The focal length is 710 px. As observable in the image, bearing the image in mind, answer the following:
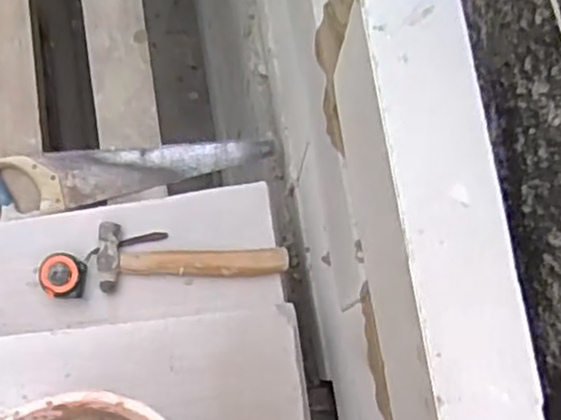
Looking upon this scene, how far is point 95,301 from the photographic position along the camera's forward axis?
1.078 meters

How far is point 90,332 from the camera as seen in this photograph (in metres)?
0.925

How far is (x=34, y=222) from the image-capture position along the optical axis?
3.533 ft

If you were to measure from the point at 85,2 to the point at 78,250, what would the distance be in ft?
1.804

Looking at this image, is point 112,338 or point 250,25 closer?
point 112,338

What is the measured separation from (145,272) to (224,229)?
14.2 centimetres

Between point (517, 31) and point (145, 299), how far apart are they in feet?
2.105

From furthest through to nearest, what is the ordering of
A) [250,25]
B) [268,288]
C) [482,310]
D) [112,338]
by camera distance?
[250,25] > [268,288] > [112,338] > [482,310]

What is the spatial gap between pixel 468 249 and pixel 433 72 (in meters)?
0.143

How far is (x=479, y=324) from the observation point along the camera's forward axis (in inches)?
22.23

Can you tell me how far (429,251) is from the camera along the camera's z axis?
0.576 metres

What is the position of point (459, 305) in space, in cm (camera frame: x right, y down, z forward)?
(13.2, 7.4, 56.7)

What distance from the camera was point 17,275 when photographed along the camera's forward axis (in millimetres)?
1067

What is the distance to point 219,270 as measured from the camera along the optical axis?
1094mm

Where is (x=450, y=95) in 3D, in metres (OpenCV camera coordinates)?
(0.128, -0.086, 0.606)

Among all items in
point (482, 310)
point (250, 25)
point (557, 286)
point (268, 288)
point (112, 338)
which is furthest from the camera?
point (250, 25)

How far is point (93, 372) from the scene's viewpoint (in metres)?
0.915

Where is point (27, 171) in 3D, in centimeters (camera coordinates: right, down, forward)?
(-46.0, -7.3, 125.3)

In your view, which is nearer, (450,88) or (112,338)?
(450,88)

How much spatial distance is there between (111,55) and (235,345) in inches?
26.75

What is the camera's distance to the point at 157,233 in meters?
1.098

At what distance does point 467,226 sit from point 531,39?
17.4 cm

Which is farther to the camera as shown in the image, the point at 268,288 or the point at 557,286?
the point at 268,288
